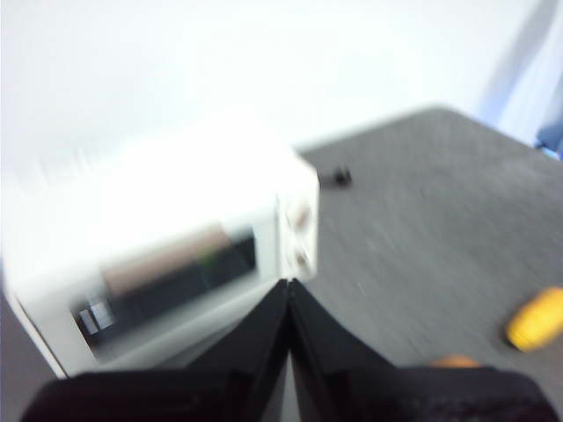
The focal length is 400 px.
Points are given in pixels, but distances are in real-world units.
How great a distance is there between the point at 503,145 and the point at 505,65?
369mm

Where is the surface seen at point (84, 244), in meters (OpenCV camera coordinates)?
(-0.213, 0.035, 0.419)

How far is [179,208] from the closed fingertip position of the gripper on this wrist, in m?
0.36

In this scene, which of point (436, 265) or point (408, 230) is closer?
point (436, 265)

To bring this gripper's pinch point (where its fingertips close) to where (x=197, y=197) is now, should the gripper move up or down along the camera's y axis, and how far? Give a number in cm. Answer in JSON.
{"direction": "up", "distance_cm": 4.7}

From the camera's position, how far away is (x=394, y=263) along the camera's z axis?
678 millimetres

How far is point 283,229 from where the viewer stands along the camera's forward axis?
543 millimetres

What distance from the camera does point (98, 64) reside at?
0.65m

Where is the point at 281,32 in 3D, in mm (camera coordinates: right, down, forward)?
(-12, -350, 780)

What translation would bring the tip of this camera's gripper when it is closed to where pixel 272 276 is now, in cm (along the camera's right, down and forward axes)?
(-2.5, 6.7, 47.0)

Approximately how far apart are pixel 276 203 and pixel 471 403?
0.46 meters

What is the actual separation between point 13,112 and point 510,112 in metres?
1.40

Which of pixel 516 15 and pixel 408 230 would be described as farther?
pixel 516 15

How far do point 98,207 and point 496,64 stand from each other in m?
1.17

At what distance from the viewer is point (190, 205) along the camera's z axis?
1.538 ft

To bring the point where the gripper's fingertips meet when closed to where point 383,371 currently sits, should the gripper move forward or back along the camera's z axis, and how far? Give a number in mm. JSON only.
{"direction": "back", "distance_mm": 66}

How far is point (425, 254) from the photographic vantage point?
69.5cm

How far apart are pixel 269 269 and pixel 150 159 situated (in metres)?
0.23

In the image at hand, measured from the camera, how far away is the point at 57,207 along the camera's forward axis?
46.4 cm

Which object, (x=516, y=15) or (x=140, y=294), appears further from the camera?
(x=516, y=15)

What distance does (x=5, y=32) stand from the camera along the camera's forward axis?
0.57m

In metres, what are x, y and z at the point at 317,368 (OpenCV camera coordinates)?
(0.006, 0.032, 0.080)

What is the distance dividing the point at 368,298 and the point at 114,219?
0.38 metres

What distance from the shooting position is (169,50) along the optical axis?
2.282ft

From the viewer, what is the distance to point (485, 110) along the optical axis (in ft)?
4.20

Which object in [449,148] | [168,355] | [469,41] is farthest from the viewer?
[469,41]

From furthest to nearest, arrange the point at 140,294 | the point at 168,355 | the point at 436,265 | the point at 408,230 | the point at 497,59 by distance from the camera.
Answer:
the point at 497,59, the point at 408,230, the point at 436,265, the point at 168,355, the point at 140,294
